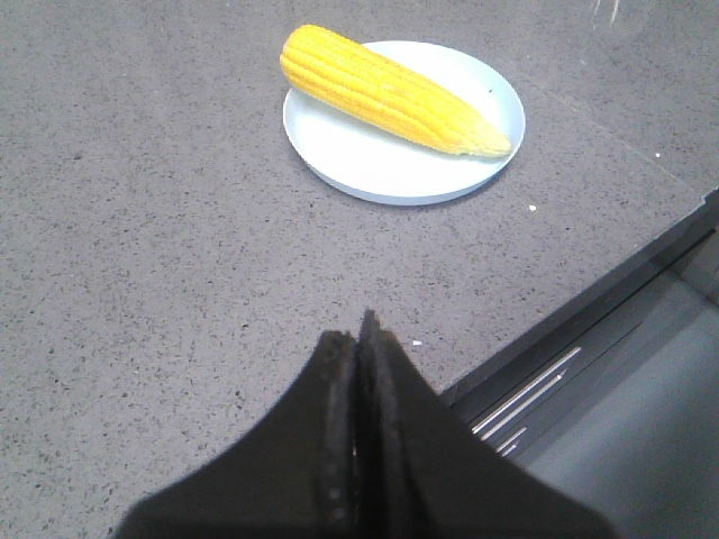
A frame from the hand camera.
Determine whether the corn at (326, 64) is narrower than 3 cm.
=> no
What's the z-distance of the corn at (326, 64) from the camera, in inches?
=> 15.7 in
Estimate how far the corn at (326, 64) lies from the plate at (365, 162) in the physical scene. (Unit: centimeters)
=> 7.5 cm
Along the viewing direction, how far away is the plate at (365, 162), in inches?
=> 16.1 in
